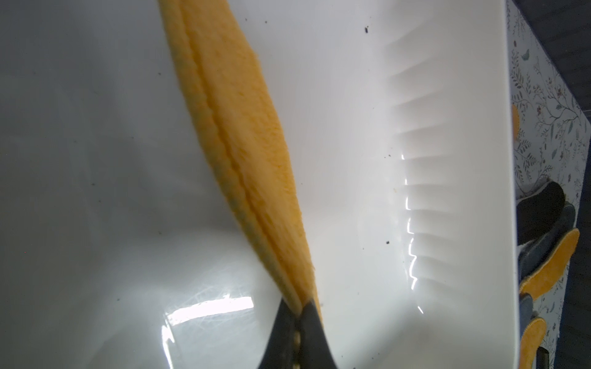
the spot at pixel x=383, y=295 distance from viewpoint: 184 mm
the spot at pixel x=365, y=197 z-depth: 166 mm
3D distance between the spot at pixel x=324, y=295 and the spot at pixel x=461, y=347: 127 mm
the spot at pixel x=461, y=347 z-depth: 171 mm
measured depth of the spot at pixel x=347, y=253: 162 mm
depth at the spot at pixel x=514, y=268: 142 mm
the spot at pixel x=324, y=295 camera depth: 154 mm
